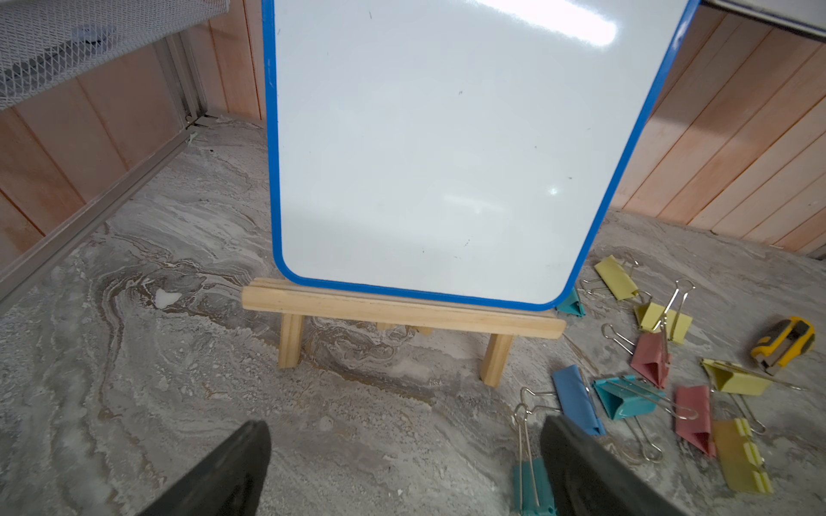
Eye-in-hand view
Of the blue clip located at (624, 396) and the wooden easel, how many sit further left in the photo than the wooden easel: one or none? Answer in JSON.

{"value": "none"}

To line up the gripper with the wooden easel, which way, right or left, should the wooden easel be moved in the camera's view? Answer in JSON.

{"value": "right"}

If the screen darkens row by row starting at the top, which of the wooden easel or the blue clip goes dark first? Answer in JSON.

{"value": "the wooden easel"}

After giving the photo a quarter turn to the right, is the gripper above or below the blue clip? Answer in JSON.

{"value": "above"}

